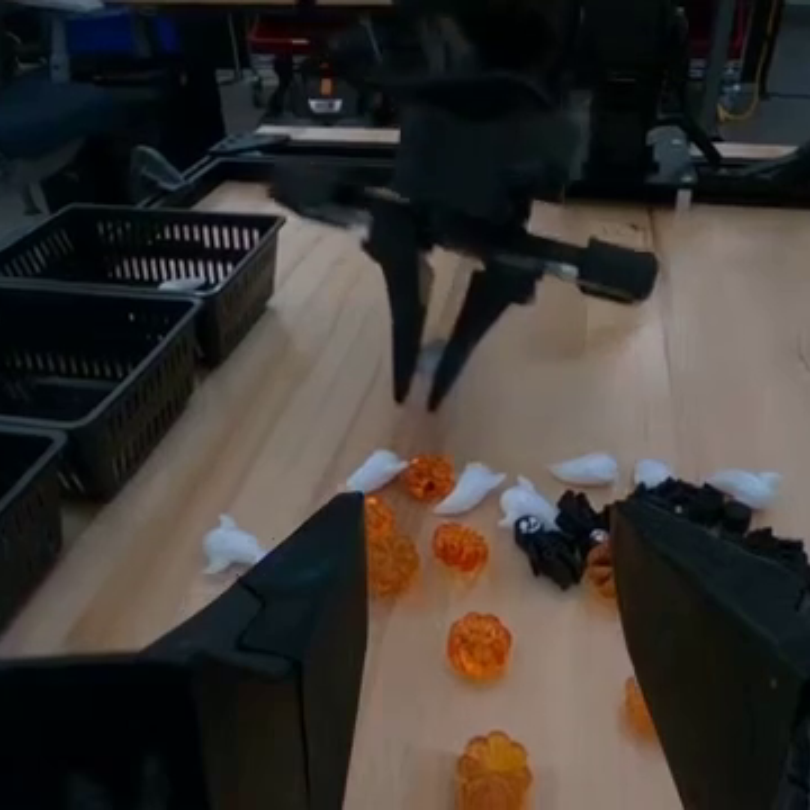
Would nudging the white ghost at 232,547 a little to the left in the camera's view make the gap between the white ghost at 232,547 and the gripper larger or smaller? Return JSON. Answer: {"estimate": "larger"}
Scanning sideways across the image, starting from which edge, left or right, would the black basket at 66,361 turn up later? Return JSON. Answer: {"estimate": "right"}
